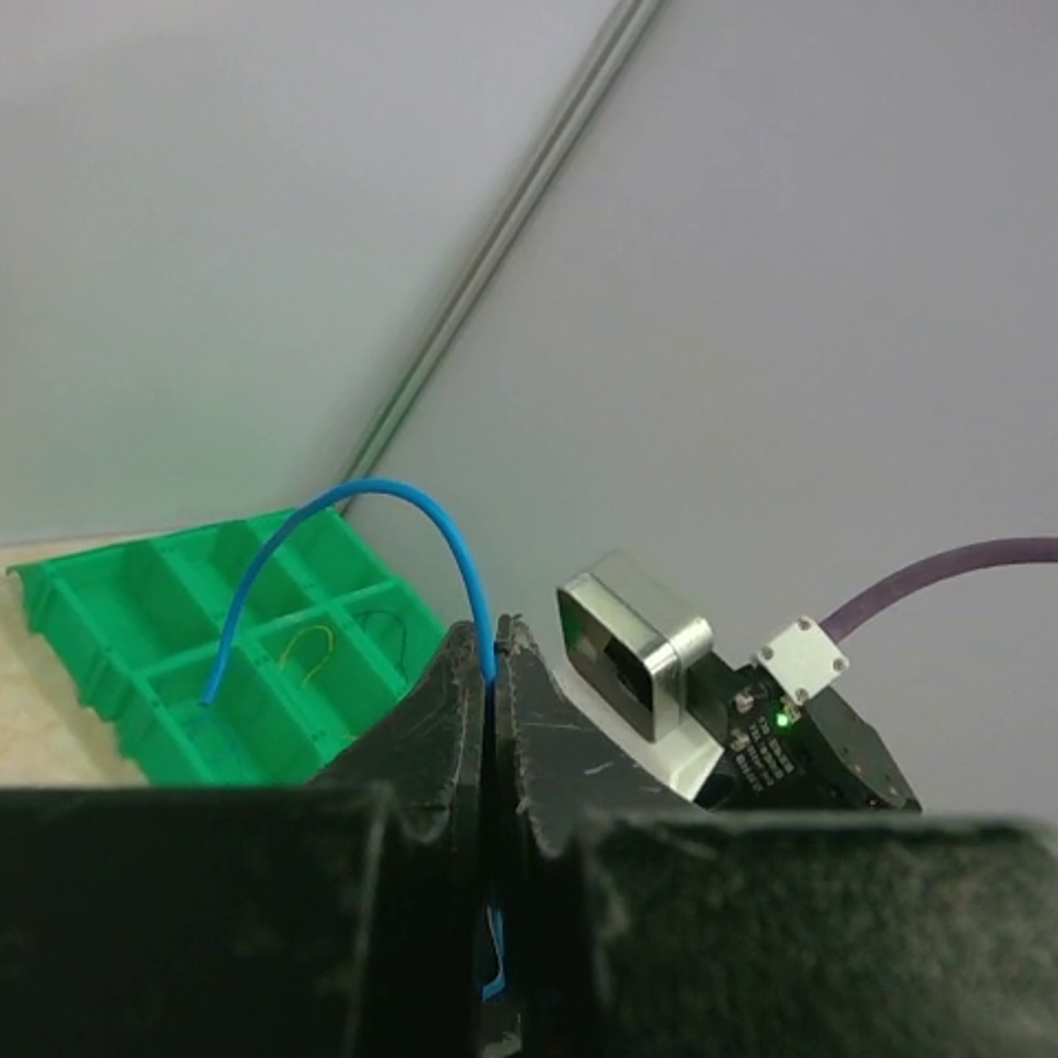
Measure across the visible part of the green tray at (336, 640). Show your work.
Real span ≈ 38.5 cm
Opposite edges: (78, 691), (434, 616)
Span in pixels = √((434 - 78)² + (691 - 616)²) = 364 px
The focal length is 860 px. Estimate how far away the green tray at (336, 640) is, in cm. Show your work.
Depth = focal length × real span / span in pixels = 860 × 38.5 / 364 = 91.0 cm
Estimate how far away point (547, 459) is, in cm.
97.8
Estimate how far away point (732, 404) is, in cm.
84.7
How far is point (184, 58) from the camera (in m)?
0.63
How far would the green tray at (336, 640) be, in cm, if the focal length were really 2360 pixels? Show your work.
Depth = focal length × real span / span in pixels = 2360 × 38.5 / 364 = 249.6 cm
